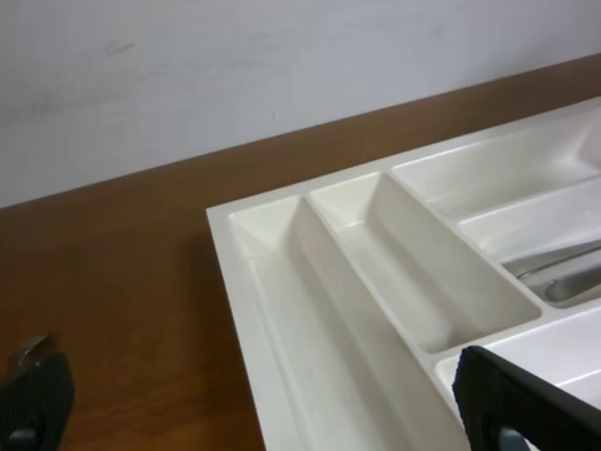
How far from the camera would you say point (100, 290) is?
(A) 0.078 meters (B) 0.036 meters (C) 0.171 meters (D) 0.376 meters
D
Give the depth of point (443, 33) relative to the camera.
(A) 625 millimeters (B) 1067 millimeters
A
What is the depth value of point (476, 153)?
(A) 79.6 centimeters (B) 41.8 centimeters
B
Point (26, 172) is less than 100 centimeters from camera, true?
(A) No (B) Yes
B
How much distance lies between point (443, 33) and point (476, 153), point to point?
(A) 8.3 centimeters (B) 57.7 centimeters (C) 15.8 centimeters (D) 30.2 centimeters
D
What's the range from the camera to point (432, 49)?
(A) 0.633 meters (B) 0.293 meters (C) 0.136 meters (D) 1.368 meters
A
